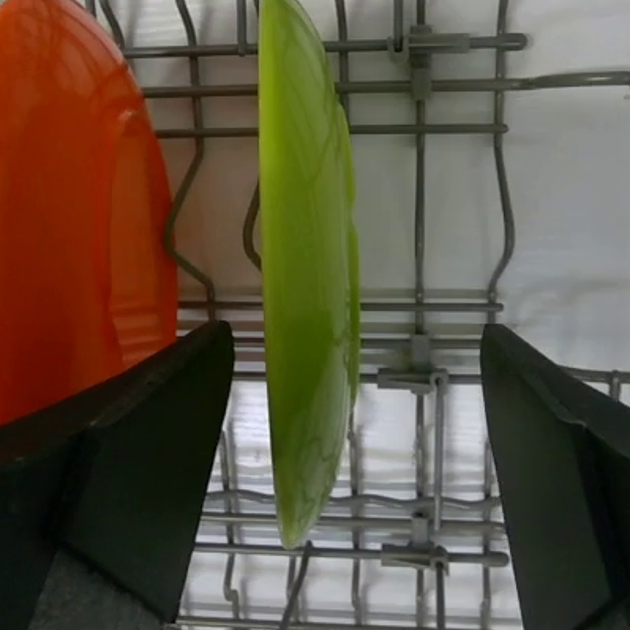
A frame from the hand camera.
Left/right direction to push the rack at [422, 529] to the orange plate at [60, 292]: left.
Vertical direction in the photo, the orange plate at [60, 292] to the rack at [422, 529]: down.
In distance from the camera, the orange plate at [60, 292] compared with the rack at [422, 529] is closer.
